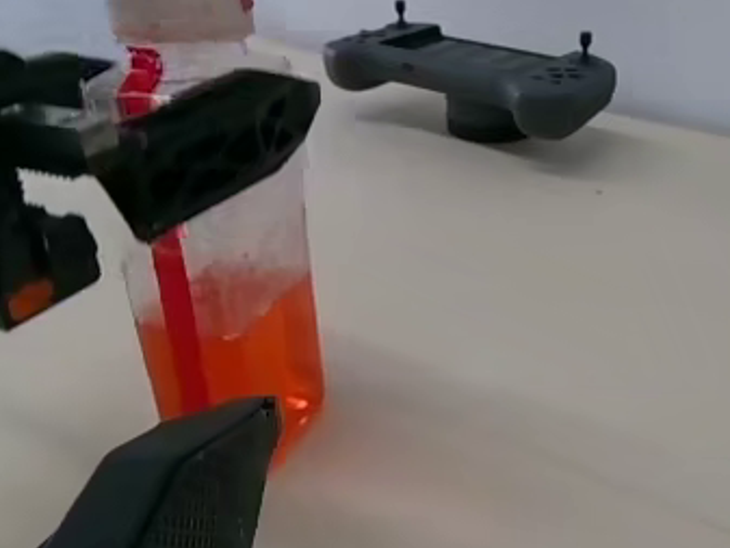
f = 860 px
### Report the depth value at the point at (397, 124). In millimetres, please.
640 millimetres

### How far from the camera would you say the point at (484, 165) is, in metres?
0.561 metres

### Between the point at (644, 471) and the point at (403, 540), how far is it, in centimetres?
8.8 centimetres

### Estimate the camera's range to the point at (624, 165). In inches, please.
21.7 inches

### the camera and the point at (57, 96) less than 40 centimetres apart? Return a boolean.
true

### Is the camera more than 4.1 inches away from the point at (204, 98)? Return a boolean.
true

